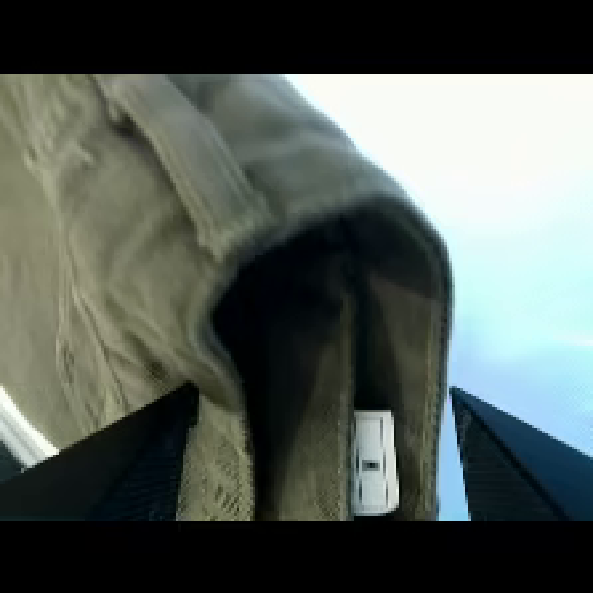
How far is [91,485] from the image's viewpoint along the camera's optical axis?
0.105 meters

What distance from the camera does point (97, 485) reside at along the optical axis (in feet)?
0.346

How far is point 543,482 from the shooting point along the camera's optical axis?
0.114 meters

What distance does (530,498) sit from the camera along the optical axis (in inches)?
4.72

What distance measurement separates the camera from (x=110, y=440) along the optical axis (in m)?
0.124

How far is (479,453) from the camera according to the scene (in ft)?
0.469

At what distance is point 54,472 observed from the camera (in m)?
0.109

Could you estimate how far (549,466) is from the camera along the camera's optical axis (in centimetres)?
11.8

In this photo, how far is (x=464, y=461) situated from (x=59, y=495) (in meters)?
0.099

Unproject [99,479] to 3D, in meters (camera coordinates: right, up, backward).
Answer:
(-0.036, -0.033, -0.108)

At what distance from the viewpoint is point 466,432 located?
15.1cm

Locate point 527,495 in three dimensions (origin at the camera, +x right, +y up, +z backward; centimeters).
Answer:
(4.5, -3.9, -12.1)

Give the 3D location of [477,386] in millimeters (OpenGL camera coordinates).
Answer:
(49, -25, -170)
